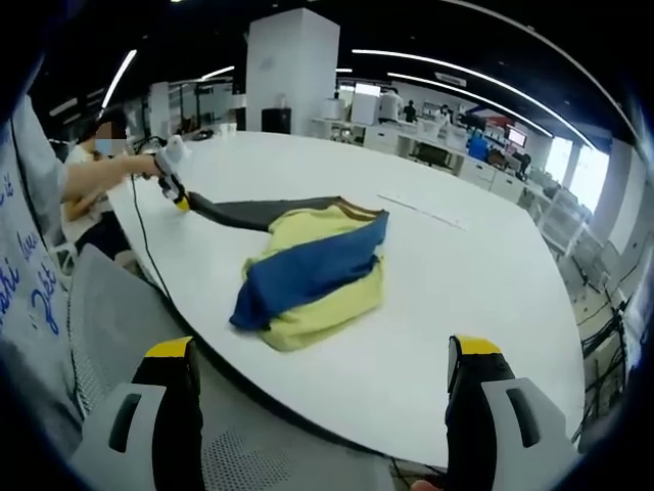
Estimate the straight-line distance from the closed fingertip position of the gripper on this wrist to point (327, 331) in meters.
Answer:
0.16

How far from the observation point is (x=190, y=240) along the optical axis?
0.40 meters

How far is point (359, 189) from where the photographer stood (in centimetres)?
64.7

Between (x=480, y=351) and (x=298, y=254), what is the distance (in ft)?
0.98

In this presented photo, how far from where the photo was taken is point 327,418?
0.601 ft

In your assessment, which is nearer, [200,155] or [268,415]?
[268,415]

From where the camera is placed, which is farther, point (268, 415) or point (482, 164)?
point (482, 164)

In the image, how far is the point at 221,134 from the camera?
137.5 cm

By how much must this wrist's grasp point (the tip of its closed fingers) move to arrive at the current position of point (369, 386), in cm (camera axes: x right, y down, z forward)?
(4.5, 11.2, 8.9)

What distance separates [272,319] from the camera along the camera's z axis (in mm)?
258

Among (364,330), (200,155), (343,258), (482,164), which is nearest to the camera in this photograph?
(364,330)

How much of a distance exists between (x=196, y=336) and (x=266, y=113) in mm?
2946

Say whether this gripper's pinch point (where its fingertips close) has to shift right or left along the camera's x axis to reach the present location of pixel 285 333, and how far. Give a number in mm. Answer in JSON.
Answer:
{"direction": "left", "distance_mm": 57}

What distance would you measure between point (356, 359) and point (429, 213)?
1.586ft

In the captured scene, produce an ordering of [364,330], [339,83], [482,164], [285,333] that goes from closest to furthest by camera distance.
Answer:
[285,333]
[364,330]
[482,164]
[339,83]

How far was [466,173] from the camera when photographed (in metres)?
1.85

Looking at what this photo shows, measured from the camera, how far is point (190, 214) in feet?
1.59

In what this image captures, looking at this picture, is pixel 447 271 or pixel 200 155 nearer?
pixel 447 271

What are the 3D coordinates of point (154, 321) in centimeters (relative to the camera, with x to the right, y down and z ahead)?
(-26.0, 11.6, 24.6)

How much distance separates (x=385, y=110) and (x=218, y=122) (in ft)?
14.57

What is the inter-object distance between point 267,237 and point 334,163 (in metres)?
0.56

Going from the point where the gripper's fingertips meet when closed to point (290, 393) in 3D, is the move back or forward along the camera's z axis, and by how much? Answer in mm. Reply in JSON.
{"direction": "forward", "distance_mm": 78}

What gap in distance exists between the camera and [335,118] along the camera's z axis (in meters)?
2.37

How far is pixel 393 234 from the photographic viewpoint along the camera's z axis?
47.1 cm

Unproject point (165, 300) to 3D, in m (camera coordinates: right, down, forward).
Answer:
(-0.263, 0.089, 0.284)

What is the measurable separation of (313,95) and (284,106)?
46.9 cm

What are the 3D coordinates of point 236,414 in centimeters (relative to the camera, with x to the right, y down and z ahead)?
(-9.9, 19.4, 17.9)
